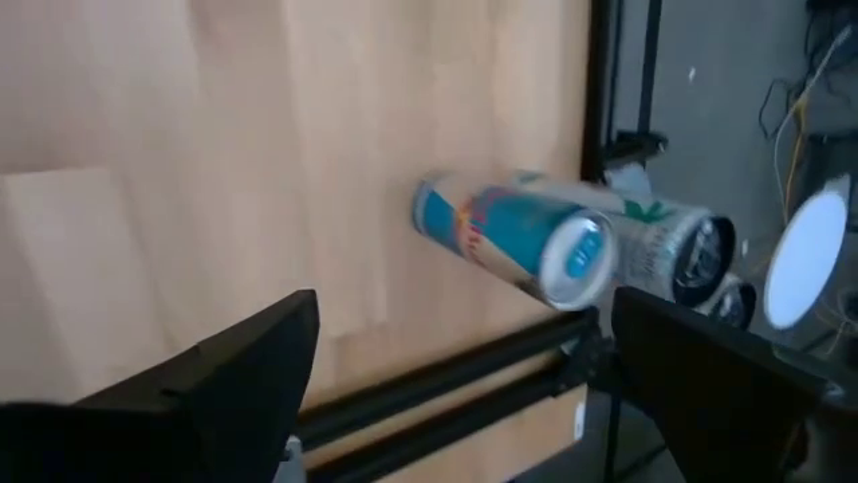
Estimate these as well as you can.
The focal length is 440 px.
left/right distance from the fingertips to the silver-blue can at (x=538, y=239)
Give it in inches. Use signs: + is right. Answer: 1.8
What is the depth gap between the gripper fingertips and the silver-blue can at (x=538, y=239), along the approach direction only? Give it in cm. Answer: 10.4
